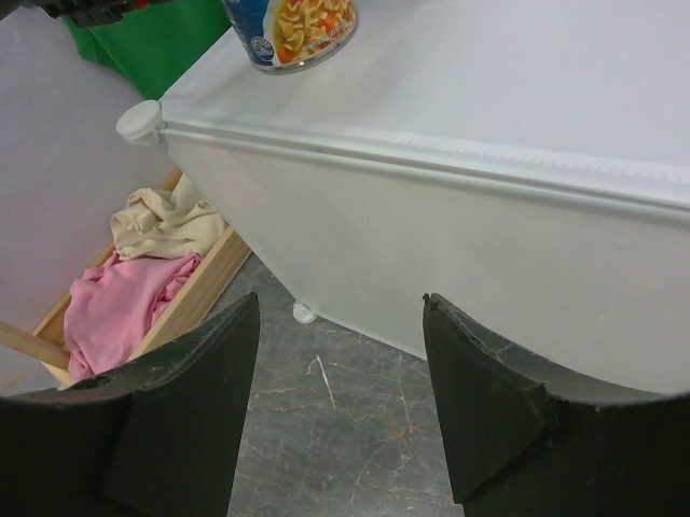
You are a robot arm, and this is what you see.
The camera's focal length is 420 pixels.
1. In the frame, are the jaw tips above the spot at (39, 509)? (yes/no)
Yes
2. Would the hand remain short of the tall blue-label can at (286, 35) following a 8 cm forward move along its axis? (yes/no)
Yes
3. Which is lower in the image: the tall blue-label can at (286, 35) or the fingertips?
The fingertips
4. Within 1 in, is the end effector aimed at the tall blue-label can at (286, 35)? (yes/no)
No
